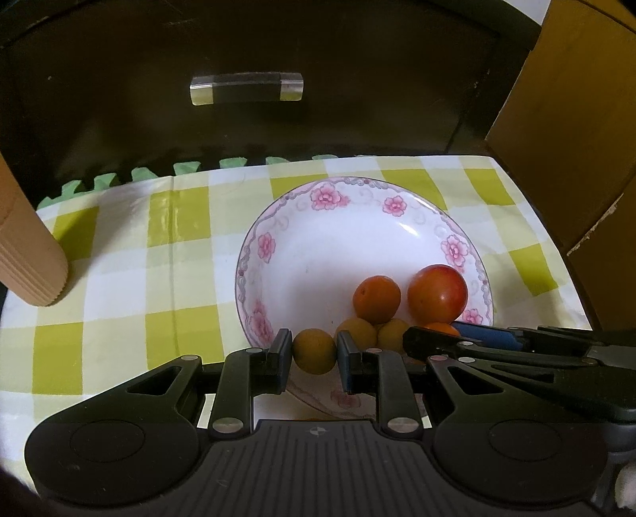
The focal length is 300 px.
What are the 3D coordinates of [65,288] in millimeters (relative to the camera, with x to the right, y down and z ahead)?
(-206, 16, 178)

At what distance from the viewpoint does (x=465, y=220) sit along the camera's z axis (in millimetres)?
273

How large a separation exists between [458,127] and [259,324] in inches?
11.47

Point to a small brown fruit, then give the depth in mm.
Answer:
[314, 351], 140 mm

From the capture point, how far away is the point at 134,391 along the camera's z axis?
0.070 metres

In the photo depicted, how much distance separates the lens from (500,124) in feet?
2.300

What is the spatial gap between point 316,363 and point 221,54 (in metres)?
0.228

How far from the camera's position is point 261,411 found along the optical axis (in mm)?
169

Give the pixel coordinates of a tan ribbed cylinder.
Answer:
(28, 255)

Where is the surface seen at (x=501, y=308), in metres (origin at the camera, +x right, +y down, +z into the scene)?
(0.165, 0.035, 0.230)

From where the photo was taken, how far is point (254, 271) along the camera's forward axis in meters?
0.189

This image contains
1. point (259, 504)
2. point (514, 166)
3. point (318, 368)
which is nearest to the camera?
point (259, 504)

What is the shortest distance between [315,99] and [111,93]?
0.599ft

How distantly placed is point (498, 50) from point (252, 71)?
0.236 meters

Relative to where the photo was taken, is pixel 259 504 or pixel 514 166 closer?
pixel 259 504

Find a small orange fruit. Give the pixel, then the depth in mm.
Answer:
[377, 299], 182 mm

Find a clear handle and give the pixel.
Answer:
[247,88]

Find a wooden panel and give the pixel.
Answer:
[576, 119]

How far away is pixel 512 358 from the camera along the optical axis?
0.099 metres

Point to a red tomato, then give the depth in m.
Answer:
(437,293), 0.177 m

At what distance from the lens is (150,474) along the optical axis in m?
0.040

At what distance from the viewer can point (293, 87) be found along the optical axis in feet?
0.664

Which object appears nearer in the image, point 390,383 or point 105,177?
point 390,383
